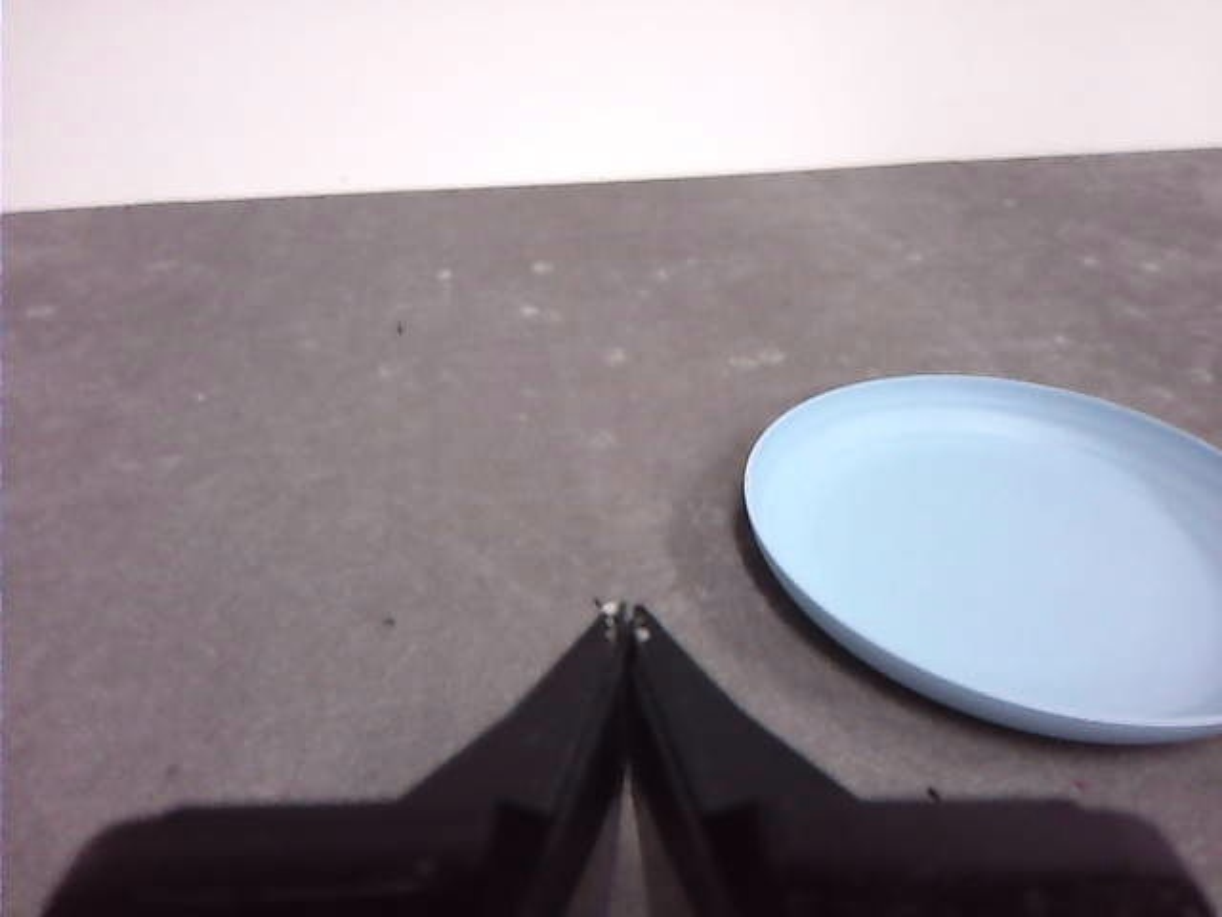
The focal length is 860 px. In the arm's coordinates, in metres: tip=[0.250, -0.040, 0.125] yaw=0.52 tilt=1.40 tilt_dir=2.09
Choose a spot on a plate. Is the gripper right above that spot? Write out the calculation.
Plate: at (993, 547)
Going straight down, the gripper lands: below the picture
Error right in the picture ≈ 0.145 m
Error up in the picture ≈ 0.174 m
Picture right, in the arm's axes = (cos(yaw), sin(yaw)) = (cos(0.52), sin(0.52)) = (0.868, 0.497)
Picture up, in the arm's axes = (-sin(yaw), cos(yaw)) = (-0.497, 0.868)
Move = error right × picture right + error up × picture up = 0.145 × (0.868, 0.497) + 0.174 × (-0.497, 0.868) = (0.039, 0.223) m
Goal = tip + move = (0.250, -0.040) + (0.039, 0.223) = (0.289, 0.183) m
Distance to move = √(0.039² + 0.223²) = 0.226 m
Lined up (within 0.02 m)? 0.226 ≥ 0.02, so no
